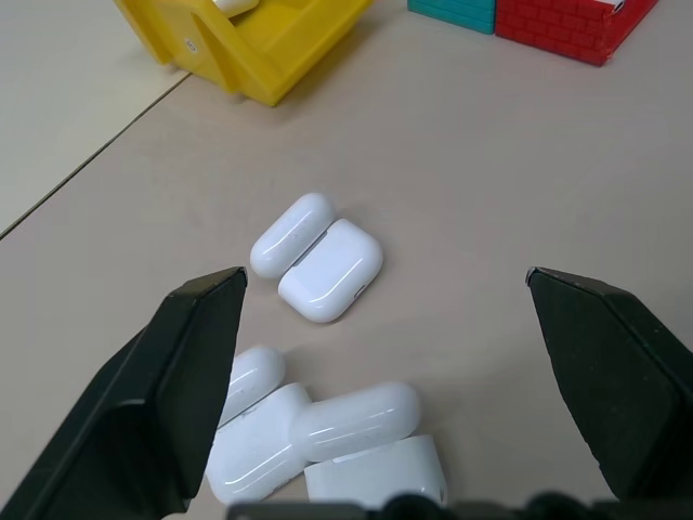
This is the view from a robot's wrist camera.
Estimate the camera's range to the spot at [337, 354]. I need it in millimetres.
roughly 180 millimetres
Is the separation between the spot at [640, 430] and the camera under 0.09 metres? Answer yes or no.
yes
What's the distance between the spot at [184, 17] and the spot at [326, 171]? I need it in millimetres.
roughly 119 millimetres
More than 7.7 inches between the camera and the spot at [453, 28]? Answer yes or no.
yes
